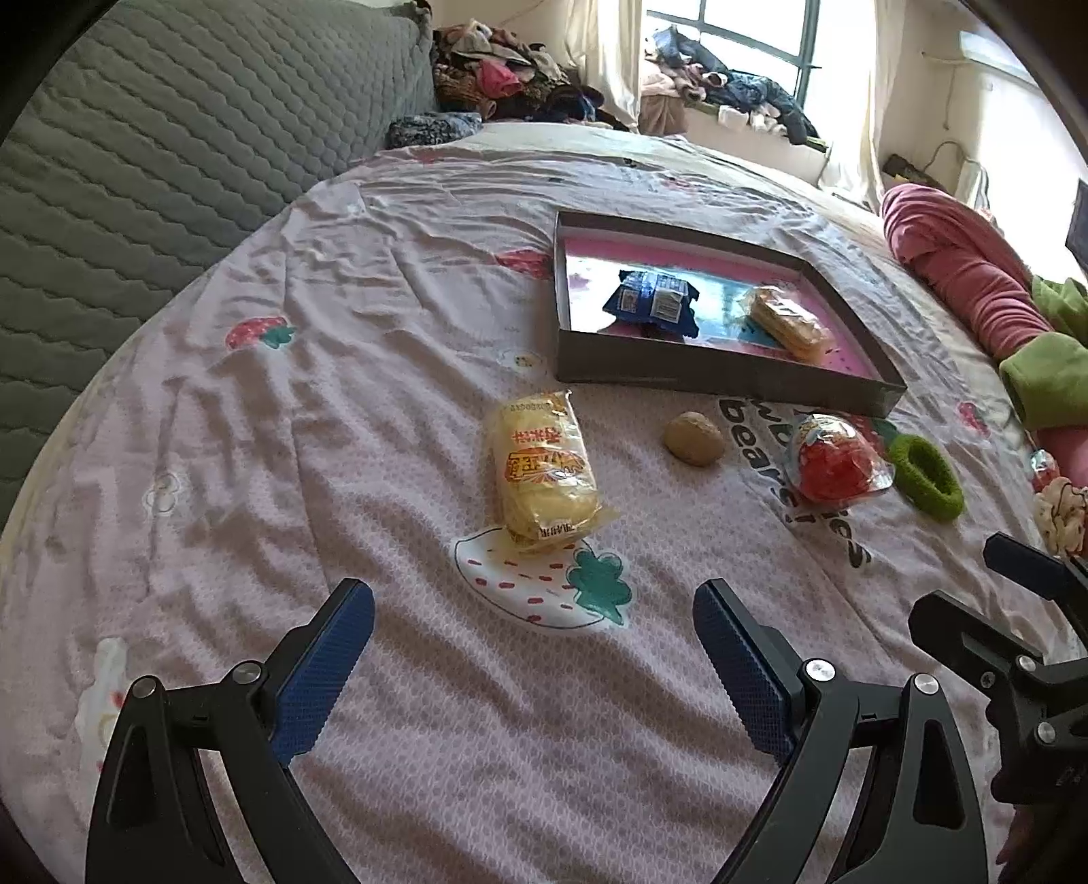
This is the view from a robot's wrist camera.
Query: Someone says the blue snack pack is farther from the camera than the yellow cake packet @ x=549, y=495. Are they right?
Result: Yes
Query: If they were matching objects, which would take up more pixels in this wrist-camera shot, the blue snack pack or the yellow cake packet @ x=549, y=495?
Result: The yellow cake packet
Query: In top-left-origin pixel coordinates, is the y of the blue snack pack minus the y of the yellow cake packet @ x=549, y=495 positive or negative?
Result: Negative
